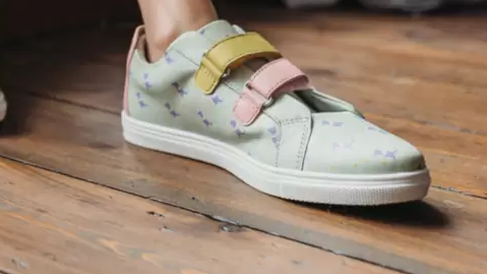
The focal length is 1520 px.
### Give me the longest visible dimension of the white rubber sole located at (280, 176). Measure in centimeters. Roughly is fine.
Somewhere around 21cm.

